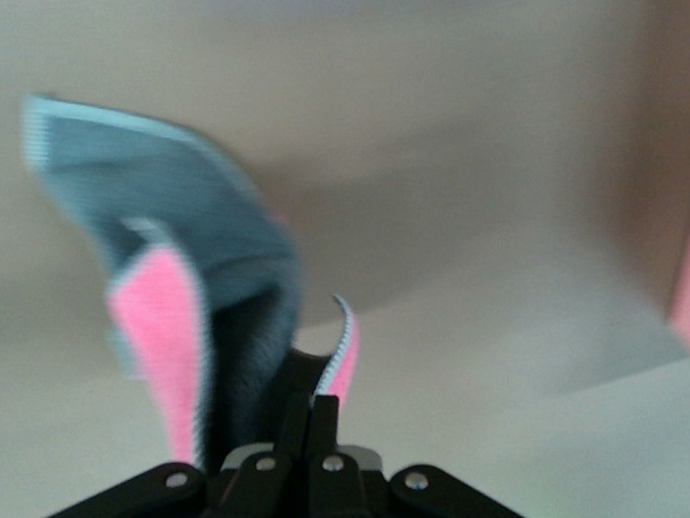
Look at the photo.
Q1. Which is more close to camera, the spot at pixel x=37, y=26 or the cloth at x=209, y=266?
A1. the spot at pixel x=37, y=26

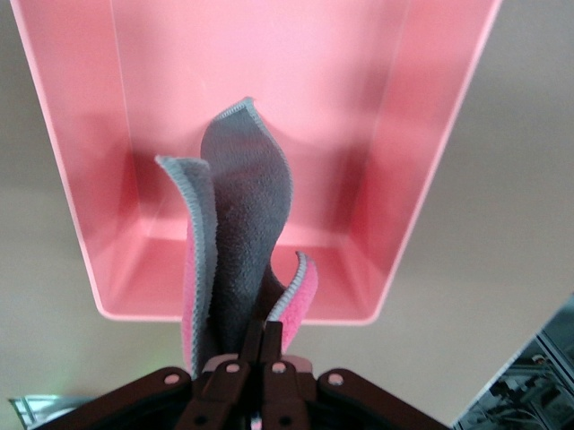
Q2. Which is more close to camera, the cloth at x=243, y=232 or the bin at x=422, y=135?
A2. the cloth

